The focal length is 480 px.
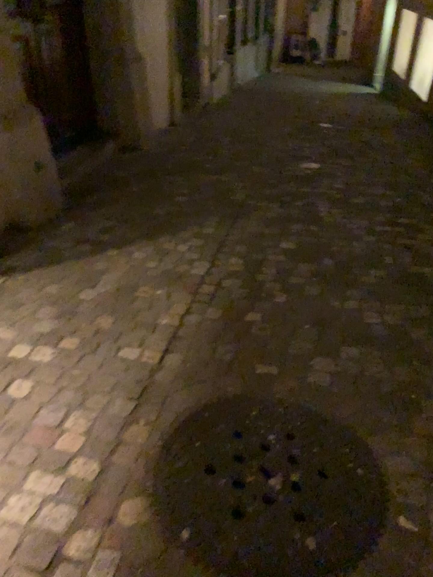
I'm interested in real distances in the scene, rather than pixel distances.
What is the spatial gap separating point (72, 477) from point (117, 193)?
265cm

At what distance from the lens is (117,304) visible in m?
2.35

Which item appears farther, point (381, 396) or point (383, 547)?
point (381, 396)

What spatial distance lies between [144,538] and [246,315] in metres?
1.18

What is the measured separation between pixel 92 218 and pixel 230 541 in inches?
97.0

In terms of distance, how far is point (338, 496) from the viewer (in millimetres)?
1423

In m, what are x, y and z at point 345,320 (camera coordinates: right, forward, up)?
(0.61, 2.26, -0.18)

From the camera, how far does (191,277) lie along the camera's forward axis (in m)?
2.63

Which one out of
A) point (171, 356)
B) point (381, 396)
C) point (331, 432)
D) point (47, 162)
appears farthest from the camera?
point (47, 162)

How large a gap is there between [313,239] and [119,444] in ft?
6.50

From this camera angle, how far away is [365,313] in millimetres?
2305

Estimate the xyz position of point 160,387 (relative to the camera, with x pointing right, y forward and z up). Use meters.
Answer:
(-0.21, 1.85, -0.40)

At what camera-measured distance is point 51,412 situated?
1696mm

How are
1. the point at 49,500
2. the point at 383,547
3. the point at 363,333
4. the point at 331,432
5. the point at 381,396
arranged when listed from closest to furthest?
the point at 383,547, the point at 49,500, the point at 331,432, the point at 381,396, the point at 363,333

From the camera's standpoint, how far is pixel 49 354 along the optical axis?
6.49 ft

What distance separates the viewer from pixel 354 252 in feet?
9.67

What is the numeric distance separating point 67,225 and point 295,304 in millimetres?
1651

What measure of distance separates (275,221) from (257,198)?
0.49m

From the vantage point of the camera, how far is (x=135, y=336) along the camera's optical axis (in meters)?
2.13

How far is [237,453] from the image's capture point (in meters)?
1.57

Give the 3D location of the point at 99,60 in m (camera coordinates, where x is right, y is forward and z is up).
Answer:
(-1.03, 4.25, 1.95)

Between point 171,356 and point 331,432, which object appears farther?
point 171,356

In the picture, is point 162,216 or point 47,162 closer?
point 47,162
